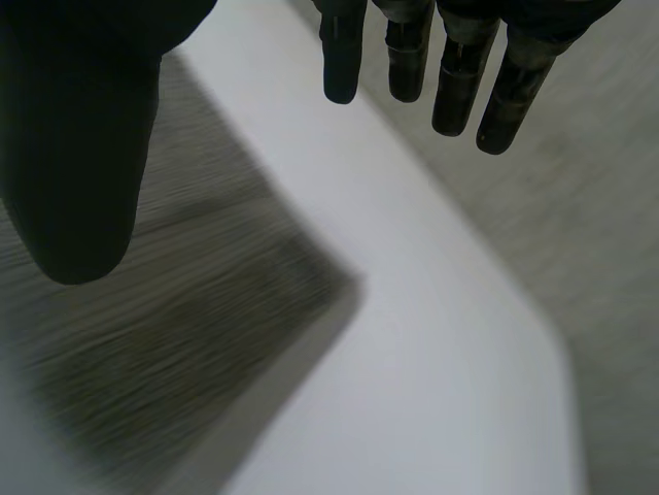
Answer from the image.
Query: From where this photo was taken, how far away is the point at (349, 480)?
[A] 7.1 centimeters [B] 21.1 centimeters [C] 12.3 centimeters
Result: B
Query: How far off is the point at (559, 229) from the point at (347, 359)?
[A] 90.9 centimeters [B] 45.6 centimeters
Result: B
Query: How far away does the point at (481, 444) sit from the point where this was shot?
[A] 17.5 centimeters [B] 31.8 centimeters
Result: B
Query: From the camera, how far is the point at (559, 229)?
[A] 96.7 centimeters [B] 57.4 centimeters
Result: B
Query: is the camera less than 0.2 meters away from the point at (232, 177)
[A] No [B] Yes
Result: A
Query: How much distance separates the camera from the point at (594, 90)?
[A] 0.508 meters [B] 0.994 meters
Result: A
